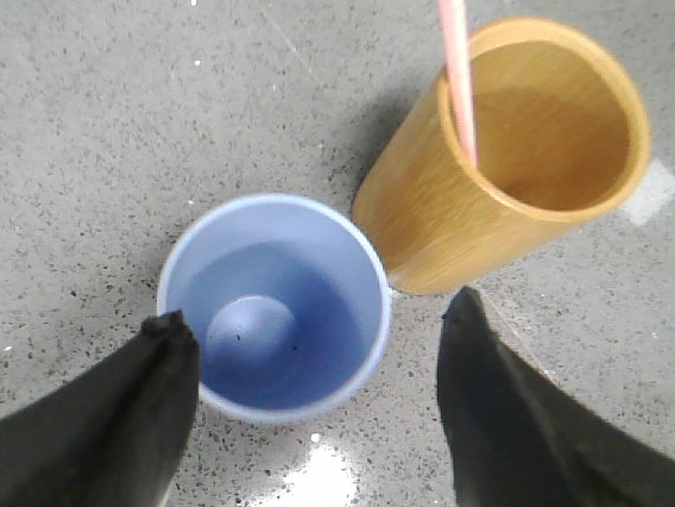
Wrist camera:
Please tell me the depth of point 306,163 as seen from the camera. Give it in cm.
Roughly 32.4 centimeters.
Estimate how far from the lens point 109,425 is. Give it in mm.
Roughly 78 millimeters.
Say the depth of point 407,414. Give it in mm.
Roughly 301 millimeters.
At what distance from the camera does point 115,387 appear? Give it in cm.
Roughly 8.4 centimeters.
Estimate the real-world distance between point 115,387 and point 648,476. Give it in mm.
Roughly 69 millimeters.
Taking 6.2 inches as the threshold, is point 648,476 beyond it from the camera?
Nope.
